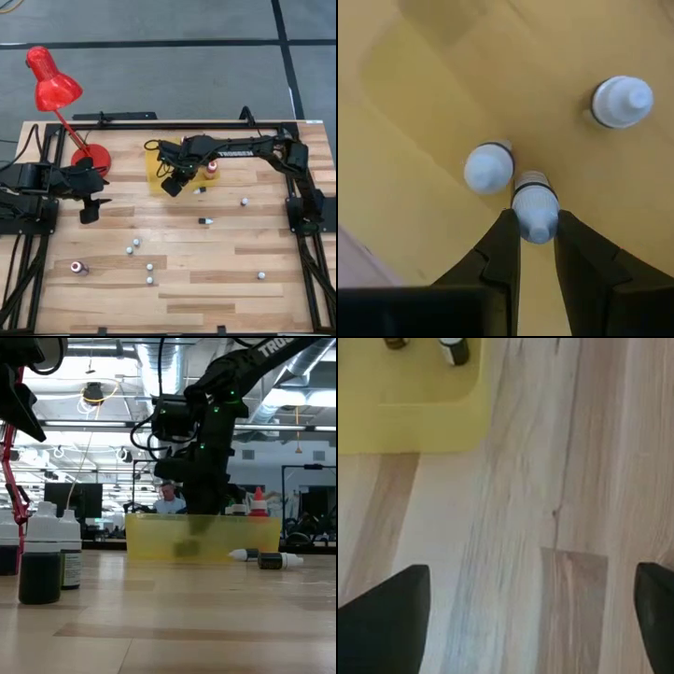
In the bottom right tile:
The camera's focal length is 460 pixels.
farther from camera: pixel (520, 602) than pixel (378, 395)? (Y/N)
N.

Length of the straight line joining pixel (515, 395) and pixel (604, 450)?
Somewhere around 7.4 centimeters.

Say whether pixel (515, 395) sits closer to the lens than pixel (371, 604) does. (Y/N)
N.

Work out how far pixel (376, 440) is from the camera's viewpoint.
Around 29.7 centimeters.

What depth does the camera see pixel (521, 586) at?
Approximately 27.2 centimeters.

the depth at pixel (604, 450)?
30.0 centimeters or so.

